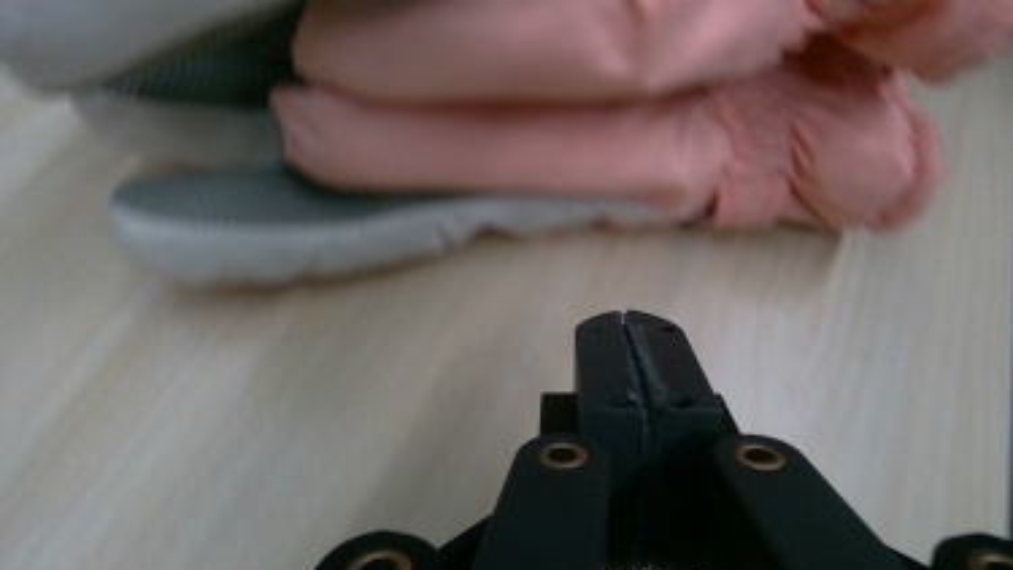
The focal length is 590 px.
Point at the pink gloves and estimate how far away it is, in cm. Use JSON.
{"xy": [609, 133], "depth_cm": 14.4}
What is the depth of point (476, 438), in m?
0.138
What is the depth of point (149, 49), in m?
0.109
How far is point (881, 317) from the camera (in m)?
0.180
